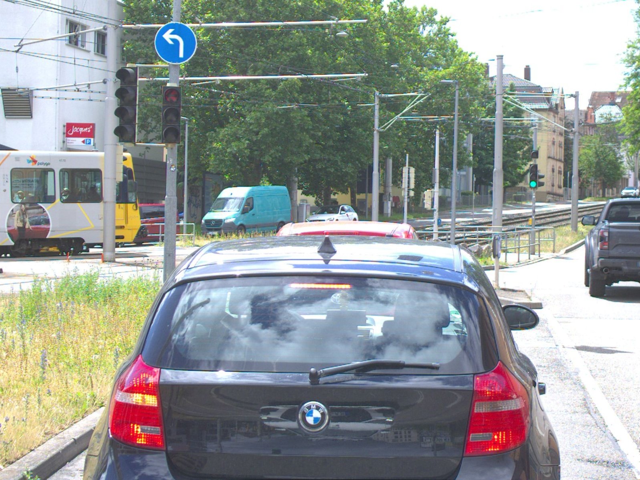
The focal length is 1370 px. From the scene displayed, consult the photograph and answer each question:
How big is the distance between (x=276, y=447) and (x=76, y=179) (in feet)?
135

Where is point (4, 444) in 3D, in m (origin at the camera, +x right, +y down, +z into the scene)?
(-1.78, 1.14, 7.75)

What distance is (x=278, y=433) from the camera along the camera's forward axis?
439 centimetres

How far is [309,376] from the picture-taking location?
4317mm

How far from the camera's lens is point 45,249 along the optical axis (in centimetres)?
4435

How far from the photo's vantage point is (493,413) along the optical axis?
451 cm

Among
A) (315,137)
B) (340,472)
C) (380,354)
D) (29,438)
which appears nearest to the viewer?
(340,472)

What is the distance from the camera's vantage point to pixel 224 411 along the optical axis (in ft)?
14.2

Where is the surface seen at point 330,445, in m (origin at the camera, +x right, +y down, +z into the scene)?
(0.03, 0.66, 4.43)

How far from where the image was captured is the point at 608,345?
16338 mm

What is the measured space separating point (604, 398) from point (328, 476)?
781cm

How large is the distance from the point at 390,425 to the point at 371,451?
12 cm

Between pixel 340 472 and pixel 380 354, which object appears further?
pixel 380 354

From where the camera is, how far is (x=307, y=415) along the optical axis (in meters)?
4.36

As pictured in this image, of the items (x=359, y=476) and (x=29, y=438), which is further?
(x=29, y=438)

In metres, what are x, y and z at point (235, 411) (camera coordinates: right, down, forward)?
(-0.27, 0.54, 4.33)

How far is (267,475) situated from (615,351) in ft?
39.1

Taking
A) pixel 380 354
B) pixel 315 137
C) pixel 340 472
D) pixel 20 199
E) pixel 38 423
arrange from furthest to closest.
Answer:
pixel 315 137 > pixel 20 199 > pixel 38 423 > pixel 380 354 > pixel 340 472

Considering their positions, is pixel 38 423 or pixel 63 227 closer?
pixel 38 423

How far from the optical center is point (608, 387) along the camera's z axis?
41.1 feet

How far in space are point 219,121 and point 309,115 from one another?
8.53m

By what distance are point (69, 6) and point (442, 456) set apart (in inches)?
2627

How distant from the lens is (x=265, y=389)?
4.44 meters
